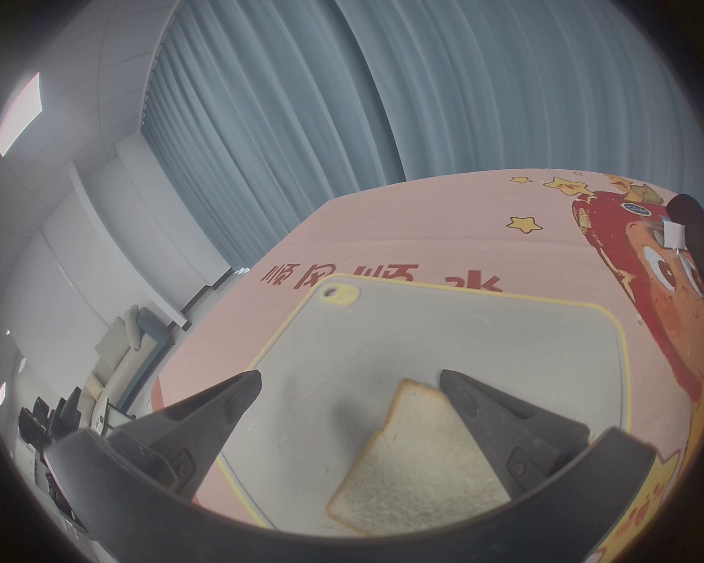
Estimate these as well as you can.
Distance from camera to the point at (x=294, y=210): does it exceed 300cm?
No
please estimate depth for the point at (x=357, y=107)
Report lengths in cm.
65.1
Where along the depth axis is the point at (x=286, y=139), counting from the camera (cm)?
94.8
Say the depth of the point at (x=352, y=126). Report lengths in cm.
73.5
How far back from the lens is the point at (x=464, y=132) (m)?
0.587
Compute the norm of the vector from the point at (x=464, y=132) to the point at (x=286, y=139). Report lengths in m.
0.958
